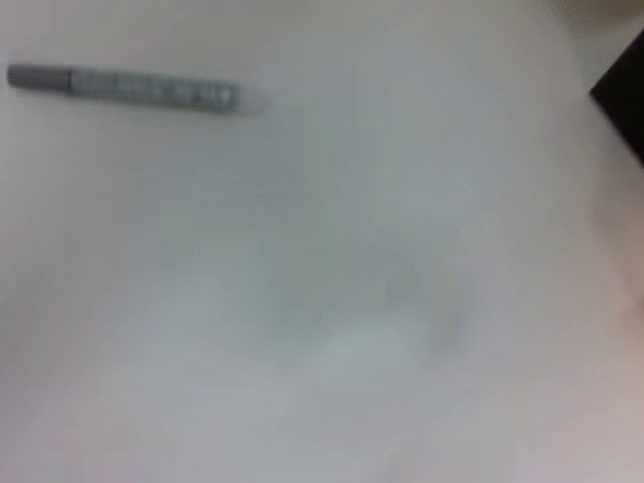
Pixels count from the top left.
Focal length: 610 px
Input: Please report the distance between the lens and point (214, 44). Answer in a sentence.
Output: The distance from the camera to point (214, 44) is 32.0 cm.
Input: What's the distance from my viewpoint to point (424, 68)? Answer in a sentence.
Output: The z-distance from the camera to point (424, 68) is 31.5 cm.
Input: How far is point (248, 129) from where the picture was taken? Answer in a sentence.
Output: Point (248, 129) appears at a camera distance of 30.8 cm.
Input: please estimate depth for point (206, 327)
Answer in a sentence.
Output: Measured from the camera, point (206, 327) is 28.6 cm away.
